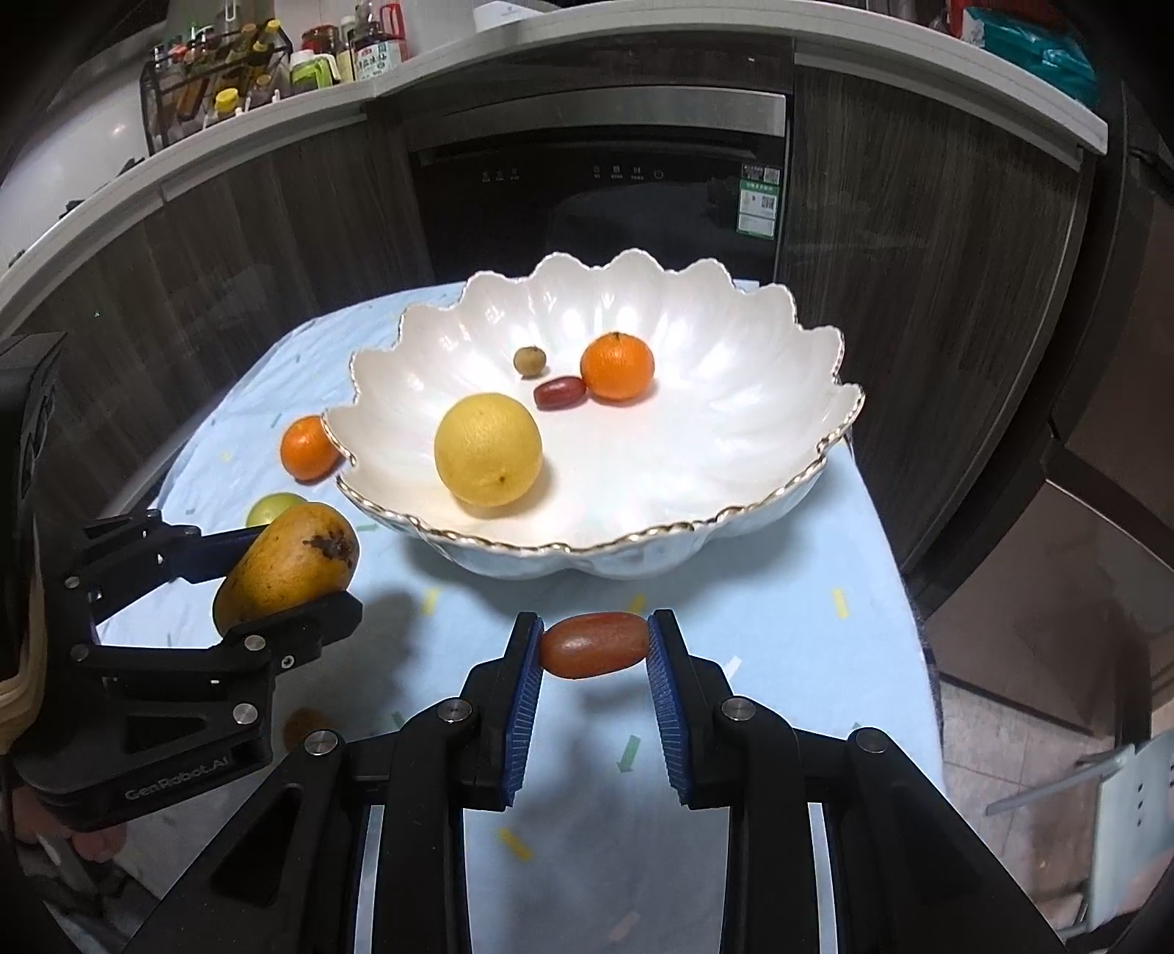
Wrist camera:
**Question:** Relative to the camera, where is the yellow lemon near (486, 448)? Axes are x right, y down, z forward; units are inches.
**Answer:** -1.9, -1.0, 7.7

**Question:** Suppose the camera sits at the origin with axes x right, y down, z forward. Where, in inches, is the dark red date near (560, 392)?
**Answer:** -0.8, -2.8, 10.8

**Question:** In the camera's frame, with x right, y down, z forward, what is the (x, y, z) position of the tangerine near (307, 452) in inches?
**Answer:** -7.4, -1.4, 9.9

